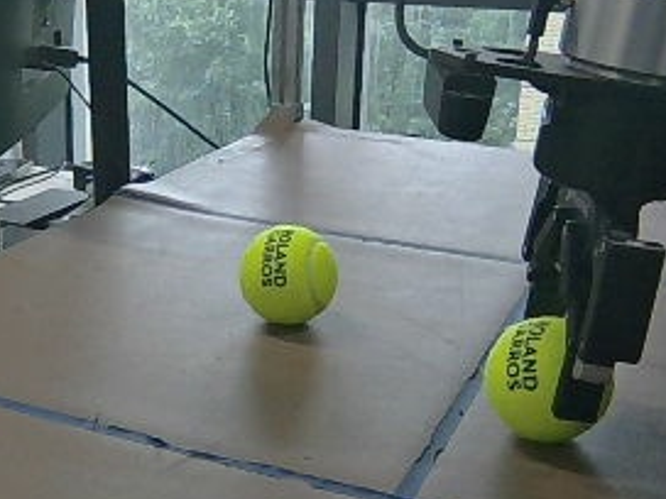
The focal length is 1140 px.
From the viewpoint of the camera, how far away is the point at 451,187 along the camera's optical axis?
1191mm

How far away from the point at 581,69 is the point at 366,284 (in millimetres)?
358

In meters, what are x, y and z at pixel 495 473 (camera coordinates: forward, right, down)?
(0.612, 0.085, 0.118)

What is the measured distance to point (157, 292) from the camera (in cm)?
84.5

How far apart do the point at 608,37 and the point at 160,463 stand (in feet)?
1.017

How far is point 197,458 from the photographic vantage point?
0.605 m

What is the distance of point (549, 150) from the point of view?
0.582 meters

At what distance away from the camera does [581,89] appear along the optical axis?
555mm

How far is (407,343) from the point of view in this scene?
778 millimetres

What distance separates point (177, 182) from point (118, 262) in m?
0.261

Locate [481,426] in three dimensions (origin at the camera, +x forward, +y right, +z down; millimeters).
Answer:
(662, 84, 102)

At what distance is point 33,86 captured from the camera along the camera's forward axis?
1242 mm

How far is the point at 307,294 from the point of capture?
769 millimetres

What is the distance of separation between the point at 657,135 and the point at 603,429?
0.629ft

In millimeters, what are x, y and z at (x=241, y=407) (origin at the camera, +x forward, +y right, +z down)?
(667, -54, 93)

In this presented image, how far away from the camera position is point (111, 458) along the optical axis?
0.599 meters

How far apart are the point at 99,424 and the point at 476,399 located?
0.744 ft

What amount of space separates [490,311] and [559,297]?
0.212m
